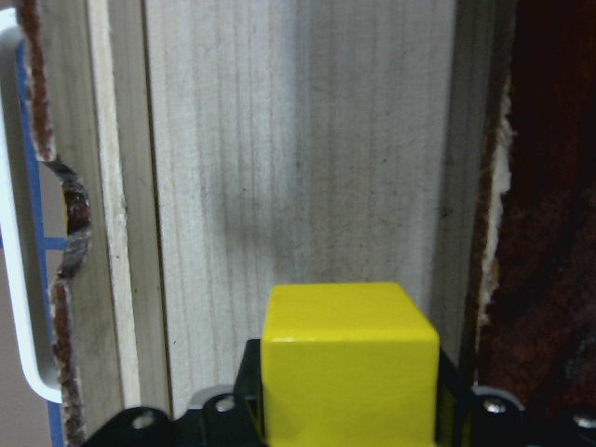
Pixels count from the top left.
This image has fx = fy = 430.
**Now find how far the white handle at pixel (20, 232) is from the block at pixel (348, 364).**
14.9 centimetres.

**Tell me the distance from the viewpoint to the block at pixel (348, 364).**
11.6 centimetres.

**which is deeper the spot at (577, 306) or the spot at (176, 265)**
The spot at (176, 265).

**What is the depth value of the white handle at pixel (20, 232)?**
18.0 centimetres.

**does the spot at (509, 334) sit closer to the lens than the spot at (23, 285) does
Reply YES or NO.**
YES.

**What is the distance between the camera and the spot at (515, 54)?**
12.2 centimetres.

